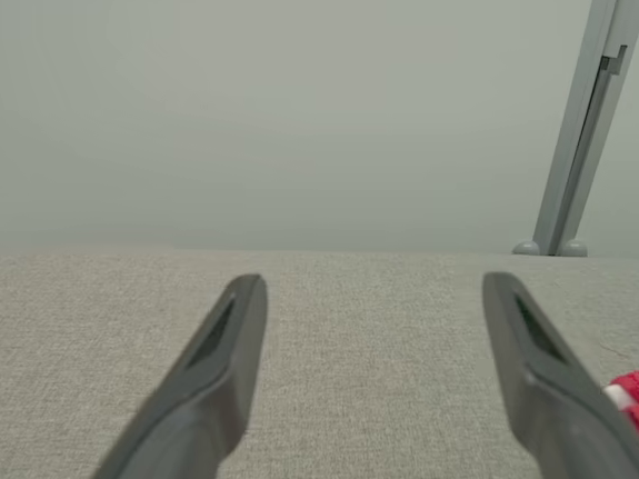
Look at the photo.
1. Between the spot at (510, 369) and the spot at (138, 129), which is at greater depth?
the spot at (138, 129)
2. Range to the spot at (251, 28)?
about 0.618 meters
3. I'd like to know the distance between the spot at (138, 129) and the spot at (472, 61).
about 0.404 meters
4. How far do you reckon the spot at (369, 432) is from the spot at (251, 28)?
about 0.503 meters
